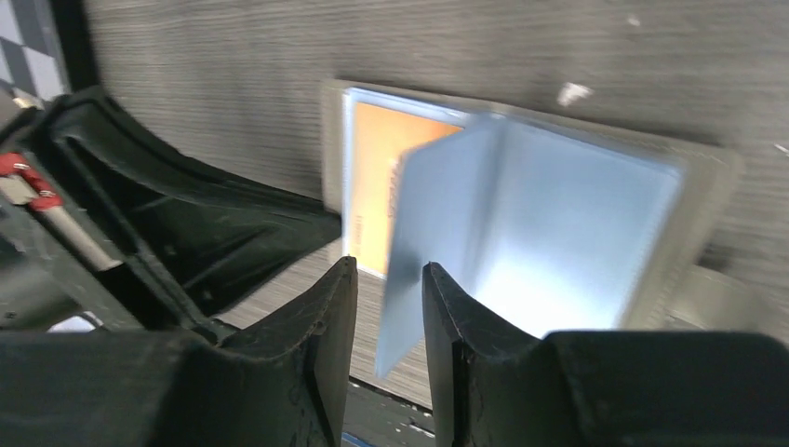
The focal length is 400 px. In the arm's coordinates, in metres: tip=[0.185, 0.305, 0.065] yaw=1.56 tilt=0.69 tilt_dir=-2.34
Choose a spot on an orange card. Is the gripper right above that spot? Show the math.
Orange card: pixel (390, 130)
Spot straight below the gripper: (447, 221)
Gap right in the picture ≈ -0.022 m
Gap up in the picture ≈ 0.043 m
Picture right, in the arm's axes = (cos(yaw), sin(yaw)) = (cos(1.56), sin(1.56)) = (0.011, 1.000)
Picture up, in the arm's axes = (-sin(yaw), cos(yaw)) = (-1.000, 0.011)
Move = gap right · picture right + gap up · picture up = -0.022 · (0.011, 1.000) + 0.043 · (-1.000, 0.011) = (-0.043, -0.022) m
New position = tip + move = (0.185, 0.305) + (-0.043, -0.022) = (0.142, 0.283) m
Distance to move = √((-0.043)² + (-0.022)²) = 0.048 m
Lined up (within 0.02 m)? 0.048 ≥ 0.02, so no
